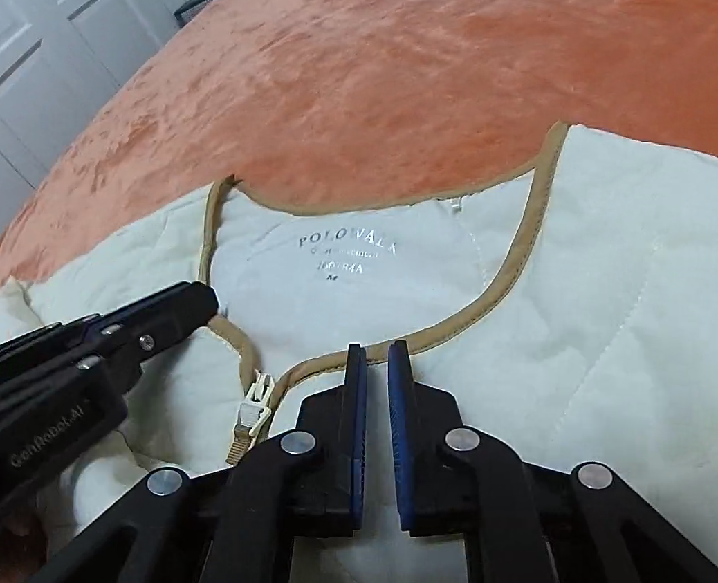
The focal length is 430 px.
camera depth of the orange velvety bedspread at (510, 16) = 9 inches
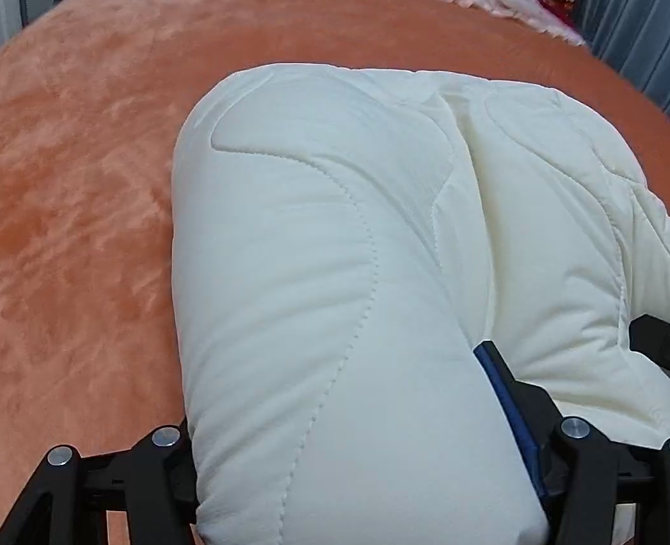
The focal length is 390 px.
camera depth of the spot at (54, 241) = 9 inches
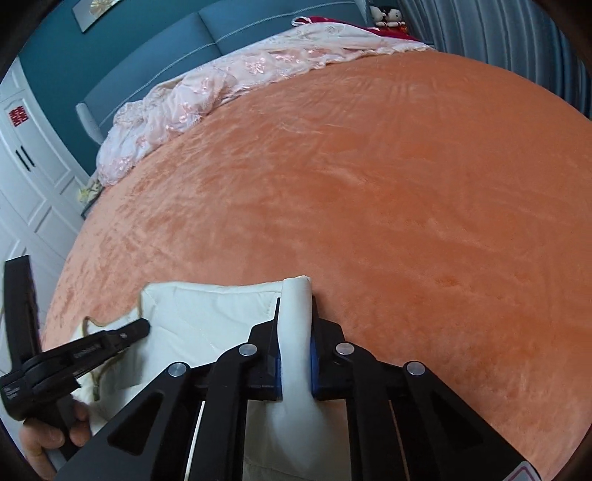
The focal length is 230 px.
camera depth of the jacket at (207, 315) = 6 inches
